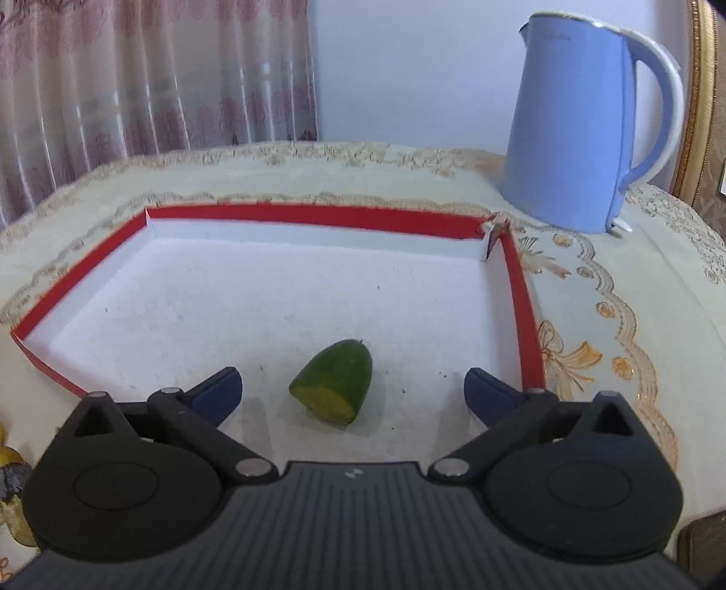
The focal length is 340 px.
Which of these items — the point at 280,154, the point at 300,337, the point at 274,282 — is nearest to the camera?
the point at 300,337

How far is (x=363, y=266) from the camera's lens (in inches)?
9.48

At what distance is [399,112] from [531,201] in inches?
35.19

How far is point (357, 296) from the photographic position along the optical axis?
0.712 feet

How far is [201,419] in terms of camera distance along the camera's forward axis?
2.80 inches

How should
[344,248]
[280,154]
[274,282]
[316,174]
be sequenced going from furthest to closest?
[280,154], [316,174], [344,248], [274,282]

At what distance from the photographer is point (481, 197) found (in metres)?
0.351

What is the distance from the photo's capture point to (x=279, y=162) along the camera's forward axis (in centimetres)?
46.0

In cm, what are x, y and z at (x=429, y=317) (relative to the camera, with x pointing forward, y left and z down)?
(20.0, -4.6, 1.7)

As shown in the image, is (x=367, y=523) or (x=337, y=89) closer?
(x=367, y=523)

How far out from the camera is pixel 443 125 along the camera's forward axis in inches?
39.15

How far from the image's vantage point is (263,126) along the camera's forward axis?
1129 millimetres

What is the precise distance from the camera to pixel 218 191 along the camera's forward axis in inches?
15.27

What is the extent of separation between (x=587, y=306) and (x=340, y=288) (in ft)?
0.593

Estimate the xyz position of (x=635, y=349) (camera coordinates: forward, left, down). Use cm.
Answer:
(16.7, -19.1, 4.1)

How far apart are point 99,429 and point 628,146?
427 mm

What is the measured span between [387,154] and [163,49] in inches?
32.27

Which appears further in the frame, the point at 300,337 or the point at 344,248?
the point at 344,248

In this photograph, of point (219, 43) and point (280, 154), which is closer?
point (280, 154)

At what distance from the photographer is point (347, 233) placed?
253 mm

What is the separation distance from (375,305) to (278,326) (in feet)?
0.198

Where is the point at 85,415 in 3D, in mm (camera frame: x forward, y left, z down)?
(62, 69, 32)

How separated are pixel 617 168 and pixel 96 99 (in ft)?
3.757
